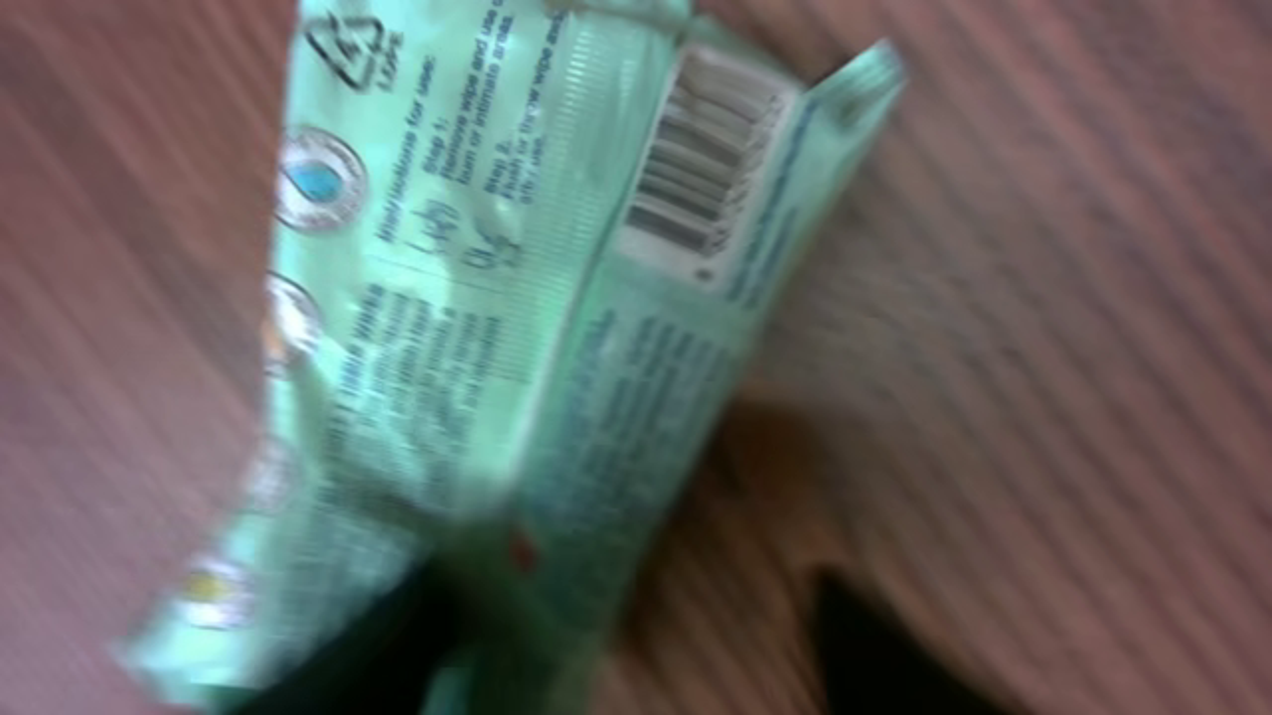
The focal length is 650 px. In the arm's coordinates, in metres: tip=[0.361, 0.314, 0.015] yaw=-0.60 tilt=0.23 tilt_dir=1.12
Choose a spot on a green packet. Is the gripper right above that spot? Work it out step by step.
Green packet: at (567, 169)
Spot straight below the gripper: (629, 591)
Gap right in the image ≈ -0.010 m
Gap up in the image ≈ 0.060 m
Image right, in the arm's axes = (cos(yaw), sin(yaw)) = (cos(-0.60), sin(-0.60)) = (0.825, -0.565)
Image up, in the arm's axes = (-sin(yaw), cos(yaw)) = (0.565, 0.825)
Move = gap right × image right + gap up × image up = -0.010 × (0.825, -0.565) + 0.060 × (0.565, 0.825) = (0.026, 0.055) m
Target = tip + move = (0.361, 0.314) + (0.026, 0.055) = (0.387, 0.369) m
Length of the move = √(0.026² + 0.055²) = 0.061 m
Lined up (within 0.02 m)? 0.061 ≥ 0.02, so no
